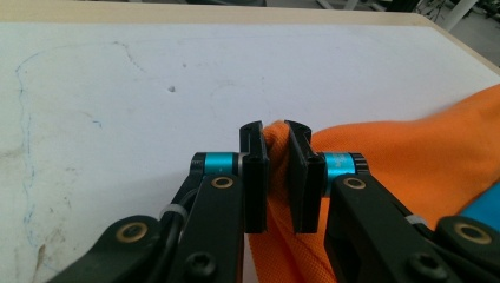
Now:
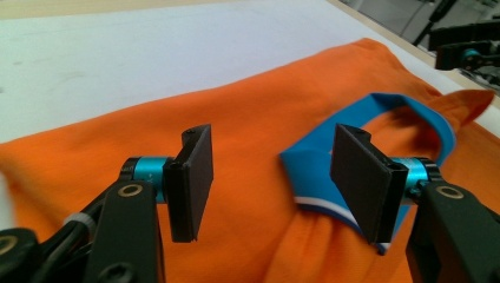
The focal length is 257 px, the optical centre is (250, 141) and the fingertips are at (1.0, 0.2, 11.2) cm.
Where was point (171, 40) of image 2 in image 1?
[300, 58]
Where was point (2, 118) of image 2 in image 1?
[177, 116]
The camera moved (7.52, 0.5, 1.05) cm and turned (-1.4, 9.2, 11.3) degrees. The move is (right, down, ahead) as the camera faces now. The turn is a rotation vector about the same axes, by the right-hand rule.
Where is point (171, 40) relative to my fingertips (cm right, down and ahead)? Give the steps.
Same point in image 1: (300, 58)
Lens distortion: small
Corrected for the turn = (300, 58) rotated by (1.4, -9.2, -11.3) degrees = (241, 48)
Shift in x = 241 - 171 = 70 px
Pixels from centre = 241 - 250 = -9 px
Depth = (focal length * move right - pixels from centre * move ahead) / shift = (257 * 7.52 - (-9) * 1.05) / 70 = (1932.64 - (-9.45)) / 70 = 1942.09 / 70 = 27.7 cm
Right of the camera = (x - centre x) * depth / focal length = (171 - 250) * 27.7 / 257 = -8.5 cm
Down from the camera = (y - centre y) * depth / focal length = (40 - 141) * 27.7 / 257 = -10.9 cm
From the fingertips = (right, down, depth) - fingertips = (-8.5, -10.9, 27.7) - (1.0, 0.2, 11.2) = (-9.5, -11.1, 16.5) cm
Is that point where the fingertips would close? no
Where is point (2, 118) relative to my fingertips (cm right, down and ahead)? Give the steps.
Same point in image 1: (177, 116)
Lens distortion: small
Corrected for the turn = (177, 116) rotated by (1.4, -9.2, -11.3) degrees = (125, 128)
Shift in x = 125 - 2 = 123 px
Pixels from centre = 125 - 250 = -125 px
Depth = (focal length * move right - pixels from centre * move ahead) / shift = (257 * 7.52 - (-125) * 1.05) / 123 = (1932.64 - (-131.25)) / 123 = 2063.89 / 123 = 16.8 cm
Right of the camera = (x - centre x) * depth / focal length = (2 - 250) * 16.8 / 257 = -16.2 cm
Down from the camera = (y - centre y) * depth / focal length = (118 - 141) * 16.8 / 257 = -1.5 cm
From the fingertips = (right, down, depth) - fingertips = (-16.2, -1.5, 16.8) - (1.0, 0.2, 11.2) = (-17.2, -1.7, 5.6) cm
Is that point where the fingertips would close? no
